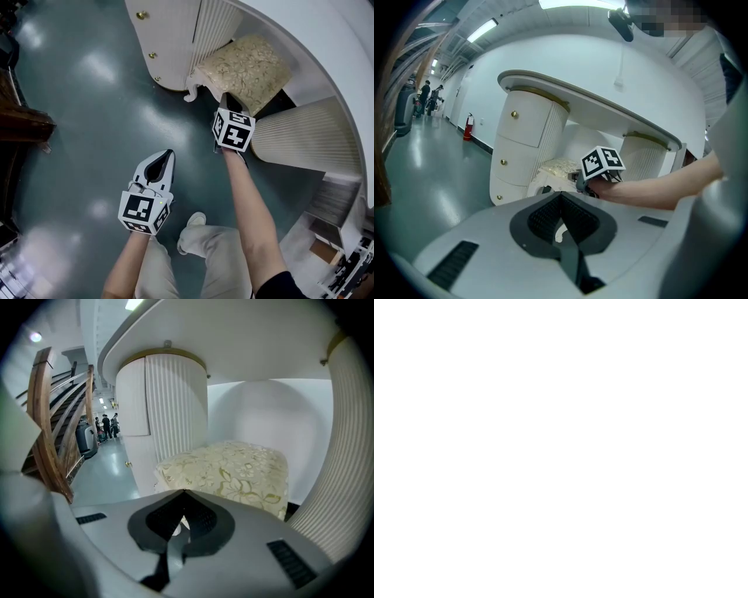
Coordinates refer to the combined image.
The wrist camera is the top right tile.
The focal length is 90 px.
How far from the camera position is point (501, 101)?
999 mm

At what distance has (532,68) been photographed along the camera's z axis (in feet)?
2.92

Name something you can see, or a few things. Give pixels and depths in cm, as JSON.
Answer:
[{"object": "stool", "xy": [558, 168], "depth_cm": 37.2}]

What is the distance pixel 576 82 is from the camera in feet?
2.62

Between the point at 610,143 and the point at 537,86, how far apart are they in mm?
733

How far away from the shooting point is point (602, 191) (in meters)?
0.19

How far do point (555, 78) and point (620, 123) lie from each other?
1.156 ft

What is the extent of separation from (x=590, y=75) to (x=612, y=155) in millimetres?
995

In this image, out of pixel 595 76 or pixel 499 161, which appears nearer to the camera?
pixel 499 161

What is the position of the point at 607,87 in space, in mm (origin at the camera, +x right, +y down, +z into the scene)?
(473, -621, 735)

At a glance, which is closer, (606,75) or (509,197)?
(509,197)

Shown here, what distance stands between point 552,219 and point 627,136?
0.57 m

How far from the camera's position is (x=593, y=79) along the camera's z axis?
75.7 cm

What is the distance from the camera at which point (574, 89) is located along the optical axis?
0.29 m

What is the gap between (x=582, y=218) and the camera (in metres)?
0.07

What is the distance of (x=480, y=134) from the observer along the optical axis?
3.680ft

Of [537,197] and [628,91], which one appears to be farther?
[628,91]

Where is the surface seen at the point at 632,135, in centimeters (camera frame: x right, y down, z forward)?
(39.4, -6.8, 41.1)
